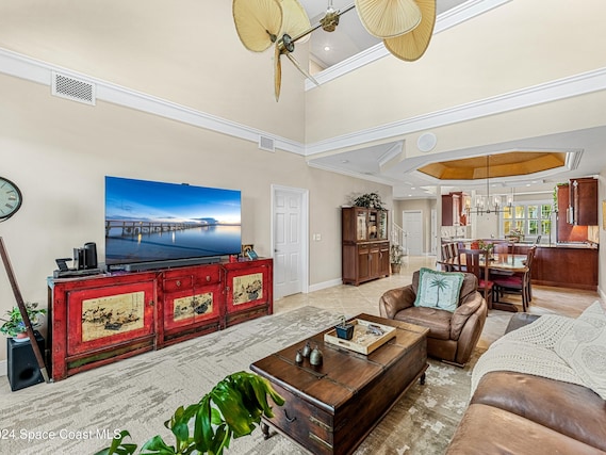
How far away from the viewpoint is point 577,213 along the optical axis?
5567mm

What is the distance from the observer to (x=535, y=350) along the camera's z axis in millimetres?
1954

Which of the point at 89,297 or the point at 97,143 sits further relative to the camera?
the point at 97,143

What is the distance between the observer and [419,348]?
2.29m

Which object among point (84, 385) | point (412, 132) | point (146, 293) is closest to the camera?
point (84, 385)

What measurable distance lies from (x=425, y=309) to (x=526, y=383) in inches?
58.1

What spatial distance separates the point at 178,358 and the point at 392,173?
456 centimetres

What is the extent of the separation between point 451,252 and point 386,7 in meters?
4.32

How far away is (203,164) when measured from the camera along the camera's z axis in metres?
4.28

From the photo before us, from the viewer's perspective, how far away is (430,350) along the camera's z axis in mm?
2793

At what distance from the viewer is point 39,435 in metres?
2.00

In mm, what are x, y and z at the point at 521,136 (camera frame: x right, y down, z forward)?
(2577, -1068, 3311)

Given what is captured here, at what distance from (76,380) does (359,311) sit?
346 cm

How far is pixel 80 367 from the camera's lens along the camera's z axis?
9.17 ft

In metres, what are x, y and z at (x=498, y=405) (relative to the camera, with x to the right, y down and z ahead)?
(1.03, 0.93, 1.48)

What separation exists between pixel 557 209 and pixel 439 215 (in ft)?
8.67

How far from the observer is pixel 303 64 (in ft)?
19.0

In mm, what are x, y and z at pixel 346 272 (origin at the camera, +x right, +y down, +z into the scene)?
(998, 1006, 6532)

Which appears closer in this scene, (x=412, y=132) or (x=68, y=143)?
(x=68, y=143)

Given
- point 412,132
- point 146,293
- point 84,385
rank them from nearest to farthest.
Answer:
point 84,385
point 146,293
point 412,132

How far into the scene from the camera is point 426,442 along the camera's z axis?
5.82 feet

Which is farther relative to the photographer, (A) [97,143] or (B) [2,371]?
(A) [97,143]

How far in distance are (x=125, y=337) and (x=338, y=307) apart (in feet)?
9.75
